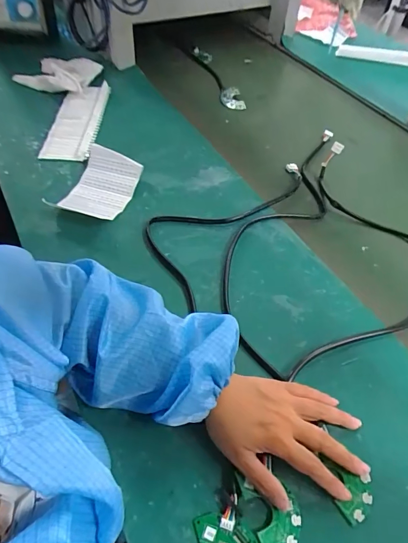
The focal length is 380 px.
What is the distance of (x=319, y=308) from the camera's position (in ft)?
1.53

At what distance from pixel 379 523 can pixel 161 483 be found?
19.0 centimetres

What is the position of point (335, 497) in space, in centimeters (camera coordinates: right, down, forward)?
(11.4, 19.6, 33.3)

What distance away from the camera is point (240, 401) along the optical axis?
1.141 ft

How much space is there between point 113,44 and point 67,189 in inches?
15.59

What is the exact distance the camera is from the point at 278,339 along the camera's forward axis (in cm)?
43.8

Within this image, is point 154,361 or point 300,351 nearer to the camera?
point 154,361

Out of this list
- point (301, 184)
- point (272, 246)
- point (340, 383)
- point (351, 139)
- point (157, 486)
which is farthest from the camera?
point (351, 139)

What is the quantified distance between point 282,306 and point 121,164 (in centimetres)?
32.7

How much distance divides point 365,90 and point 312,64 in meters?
0.15

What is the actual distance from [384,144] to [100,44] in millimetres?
638

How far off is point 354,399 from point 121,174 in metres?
0.44

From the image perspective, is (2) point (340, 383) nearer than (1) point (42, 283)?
No

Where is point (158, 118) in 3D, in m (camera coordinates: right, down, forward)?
(-0.086, -0.291, 0.730)

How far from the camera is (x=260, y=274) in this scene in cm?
49.8

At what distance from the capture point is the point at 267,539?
0.31 metres

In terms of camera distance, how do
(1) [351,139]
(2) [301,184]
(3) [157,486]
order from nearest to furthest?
(3) [157,486] < (2) [301,184] < (1) [351,139]

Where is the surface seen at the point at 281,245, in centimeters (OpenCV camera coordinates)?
(10.6, -3.5, 52.6)

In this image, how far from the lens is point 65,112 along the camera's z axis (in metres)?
0.71

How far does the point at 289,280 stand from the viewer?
0.49 metres

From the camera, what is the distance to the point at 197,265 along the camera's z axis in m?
0.50

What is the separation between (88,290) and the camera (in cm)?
36.4

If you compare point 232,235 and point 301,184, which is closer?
point 232,235
